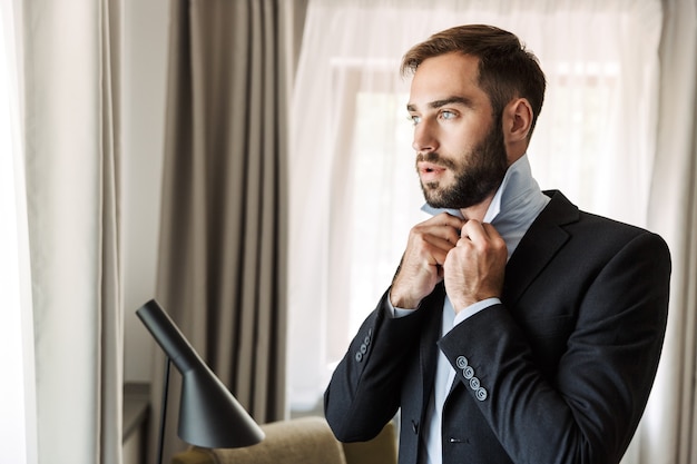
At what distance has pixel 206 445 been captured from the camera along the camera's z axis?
1.67 m

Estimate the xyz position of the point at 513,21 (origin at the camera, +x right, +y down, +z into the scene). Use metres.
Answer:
(0.64, -0.81, 2.98)

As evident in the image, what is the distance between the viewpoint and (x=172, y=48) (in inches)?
110

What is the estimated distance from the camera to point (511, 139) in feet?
4.27

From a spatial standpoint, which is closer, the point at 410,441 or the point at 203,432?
the point at 410,441

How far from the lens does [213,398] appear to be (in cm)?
170

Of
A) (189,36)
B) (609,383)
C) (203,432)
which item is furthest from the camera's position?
(189,36)

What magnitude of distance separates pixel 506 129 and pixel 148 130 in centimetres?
199

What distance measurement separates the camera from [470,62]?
1.29 m

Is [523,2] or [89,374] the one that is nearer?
[89,374]

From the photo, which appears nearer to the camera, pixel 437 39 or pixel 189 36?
pixel 437 39

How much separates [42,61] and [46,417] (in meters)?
0.74

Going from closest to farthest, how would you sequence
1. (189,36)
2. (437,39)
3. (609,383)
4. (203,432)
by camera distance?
(609,383), (437,39), (203,432), (189,36)

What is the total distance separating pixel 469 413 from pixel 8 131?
101 cm

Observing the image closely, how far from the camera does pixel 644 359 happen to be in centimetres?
111

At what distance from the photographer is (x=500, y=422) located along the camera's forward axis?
3.63 feet

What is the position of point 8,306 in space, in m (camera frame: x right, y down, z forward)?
(-0.69, 0.15, 1.57)

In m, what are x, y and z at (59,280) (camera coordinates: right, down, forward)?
(-0.61, 0.10, 1.63)

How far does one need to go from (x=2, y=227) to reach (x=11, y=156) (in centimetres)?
14

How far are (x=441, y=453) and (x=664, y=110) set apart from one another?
7.19ft

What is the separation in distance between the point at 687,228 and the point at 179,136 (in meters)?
1.95

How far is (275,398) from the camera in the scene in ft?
9.59

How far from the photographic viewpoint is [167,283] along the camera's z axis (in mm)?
2859
